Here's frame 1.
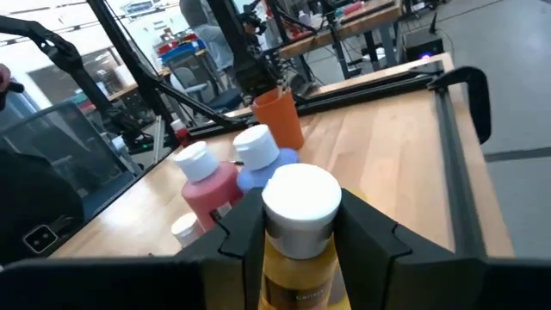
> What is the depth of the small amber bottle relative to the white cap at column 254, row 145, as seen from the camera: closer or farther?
closer
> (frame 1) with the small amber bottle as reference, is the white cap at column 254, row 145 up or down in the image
up
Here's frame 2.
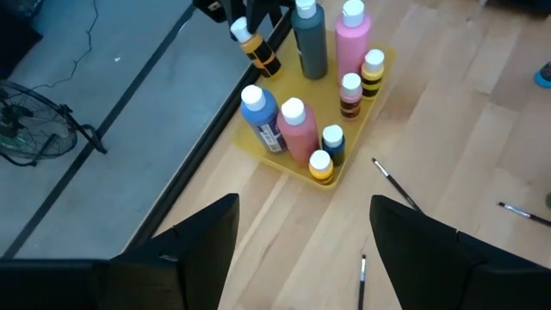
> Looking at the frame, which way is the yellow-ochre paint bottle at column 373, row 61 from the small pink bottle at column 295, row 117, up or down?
up
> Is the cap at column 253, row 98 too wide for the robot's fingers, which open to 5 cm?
nope
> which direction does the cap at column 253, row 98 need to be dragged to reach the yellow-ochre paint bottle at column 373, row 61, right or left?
right
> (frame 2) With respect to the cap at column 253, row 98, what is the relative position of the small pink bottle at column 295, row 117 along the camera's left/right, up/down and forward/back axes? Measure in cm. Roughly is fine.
right: 5 cm; down: 3 cm; back: 2 cm
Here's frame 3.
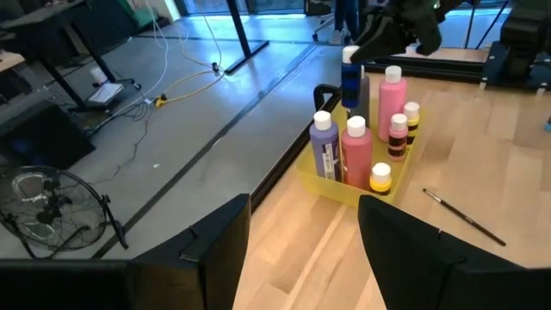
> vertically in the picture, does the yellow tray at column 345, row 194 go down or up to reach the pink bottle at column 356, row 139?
up
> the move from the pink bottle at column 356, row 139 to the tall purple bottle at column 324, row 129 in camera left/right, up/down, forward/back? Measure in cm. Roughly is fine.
left: 5 cm; up: 2 cm; forward: 3 cm
